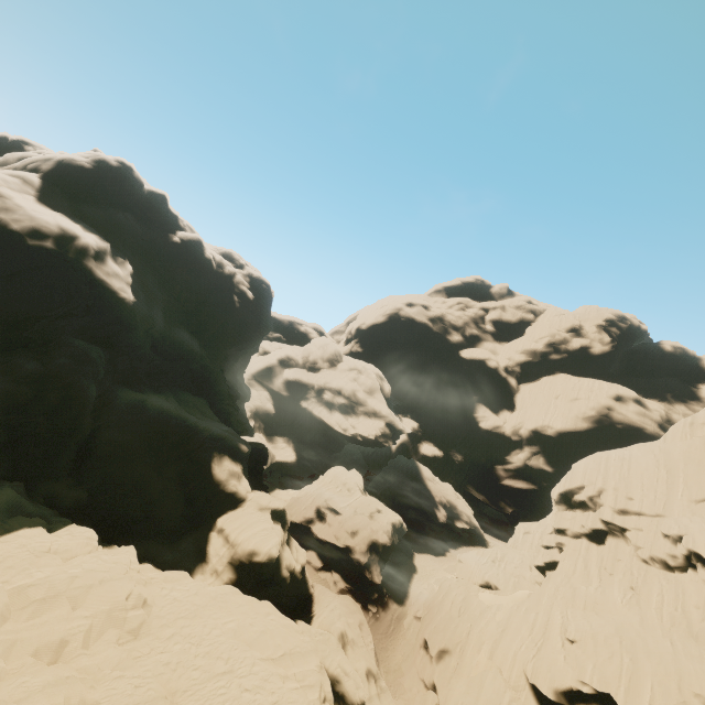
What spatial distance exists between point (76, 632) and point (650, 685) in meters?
35.2

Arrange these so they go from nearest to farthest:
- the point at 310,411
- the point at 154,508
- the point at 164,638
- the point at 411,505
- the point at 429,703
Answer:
the point at 164,638 → the point at 154,508 → the point at 429,703 → the point at 411,505 → the point at 310,411

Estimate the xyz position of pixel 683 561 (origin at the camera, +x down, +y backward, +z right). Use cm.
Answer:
(1963, -3316, 3114)

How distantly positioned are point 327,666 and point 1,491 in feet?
75.9

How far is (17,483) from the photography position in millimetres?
21938

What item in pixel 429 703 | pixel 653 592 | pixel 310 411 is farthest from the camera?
pixel 310 411

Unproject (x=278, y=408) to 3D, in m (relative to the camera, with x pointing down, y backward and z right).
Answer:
(12.22, -77.44, -16.33)

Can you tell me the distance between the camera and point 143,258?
131ft

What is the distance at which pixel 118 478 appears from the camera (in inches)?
1090

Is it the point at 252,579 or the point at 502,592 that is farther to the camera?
the point at 502,592

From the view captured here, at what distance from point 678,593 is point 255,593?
122 ft

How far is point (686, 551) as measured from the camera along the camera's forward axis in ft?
107

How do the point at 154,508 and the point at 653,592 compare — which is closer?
the point at 154,508

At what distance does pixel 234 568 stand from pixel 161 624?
973 cm

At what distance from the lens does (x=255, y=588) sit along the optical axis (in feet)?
92.5

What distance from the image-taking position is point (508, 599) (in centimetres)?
4000

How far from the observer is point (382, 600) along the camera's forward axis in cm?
4197

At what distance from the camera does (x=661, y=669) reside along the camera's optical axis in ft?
81.3

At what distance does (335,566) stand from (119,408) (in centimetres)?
3093

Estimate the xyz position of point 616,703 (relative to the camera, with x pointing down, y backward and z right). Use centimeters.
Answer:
(2482, -2494, 1866)

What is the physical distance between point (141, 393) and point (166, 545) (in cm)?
1444

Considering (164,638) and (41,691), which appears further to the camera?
(164,638)

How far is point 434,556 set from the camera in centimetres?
5550
